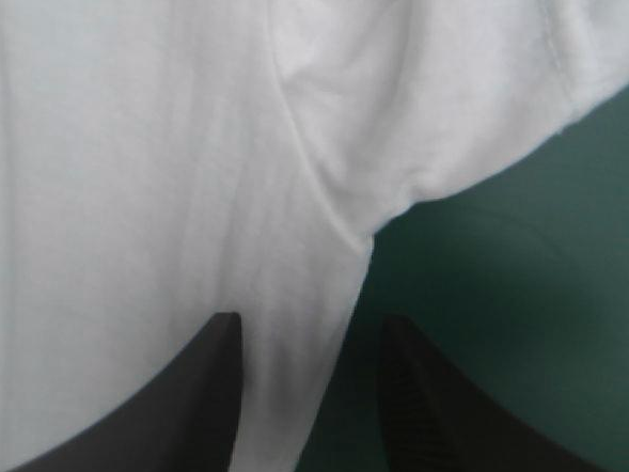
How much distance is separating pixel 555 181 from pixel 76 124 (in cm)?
12.2

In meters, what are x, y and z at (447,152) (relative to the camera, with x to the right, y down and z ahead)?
(0.032, -0.020, 0.126)

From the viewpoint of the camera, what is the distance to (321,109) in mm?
131

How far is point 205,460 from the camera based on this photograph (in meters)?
0.088

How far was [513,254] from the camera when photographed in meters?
0.131

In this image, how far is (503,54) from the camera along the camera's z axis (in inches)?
4.82

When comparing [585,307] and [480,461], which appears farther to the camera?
[585,307]

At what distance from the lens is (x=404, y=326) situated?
11.2 centimetres

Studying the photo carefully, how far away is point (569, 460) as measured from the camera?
0.228 ft

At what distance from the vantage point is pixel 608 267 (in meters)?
0.129

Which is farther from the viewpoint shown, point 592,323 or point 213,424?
point 592,323

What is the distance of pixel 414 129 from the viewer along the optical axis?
12.5 centimetres

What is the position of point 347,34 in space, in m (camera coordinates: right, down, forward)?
(0.008, -0.049, 0.127)

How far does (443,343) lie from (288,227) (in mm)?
49

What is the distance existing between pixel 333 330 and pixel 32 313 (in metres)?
0.084

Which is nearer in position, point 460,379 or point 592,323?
point 460,379

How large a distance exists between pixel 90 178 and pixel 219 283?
4.4 cm

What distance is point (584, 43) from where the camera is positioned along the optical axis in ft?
0.390

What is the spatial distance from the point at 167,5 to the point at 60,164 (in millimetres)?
50

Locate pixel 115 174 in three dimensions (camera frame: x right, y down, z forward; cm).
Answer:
(-5.3, -1.6, 13.9)

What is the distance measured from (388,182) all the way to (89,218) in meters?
0.080
